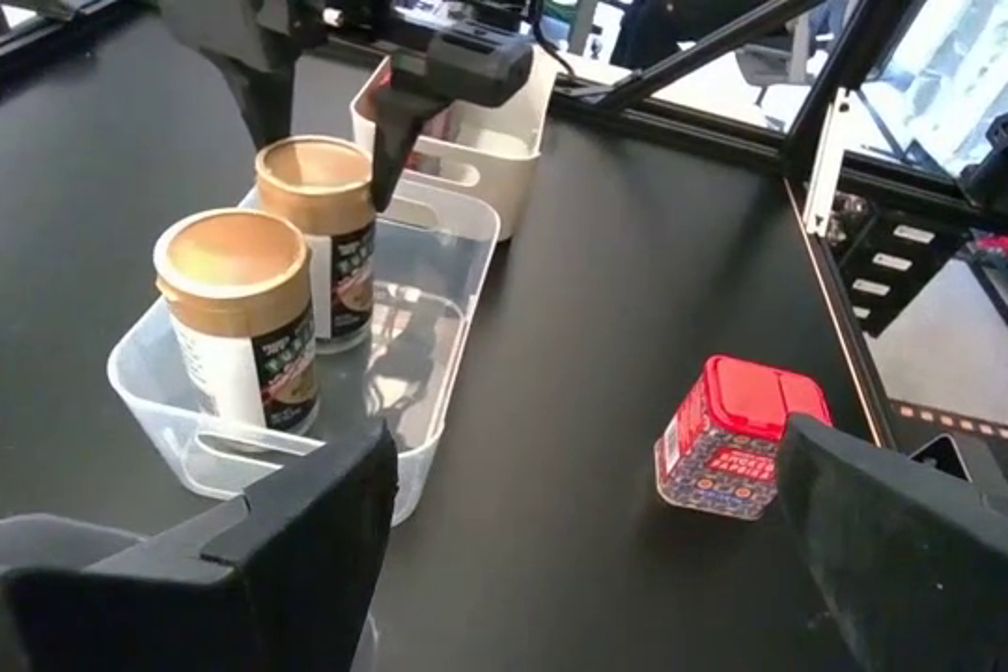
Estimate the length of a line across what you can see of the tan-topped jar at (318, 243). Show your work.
Real size ≈ 12.5 cm
Edges: (311, 137), (326, 349)
Apparent size = √((326 - 311)² + (349 - 137)²) = 213 px
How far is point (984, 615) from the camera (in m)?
0.063
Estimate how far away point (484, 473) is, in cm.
34.2
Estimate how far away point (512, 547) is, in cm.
31.5
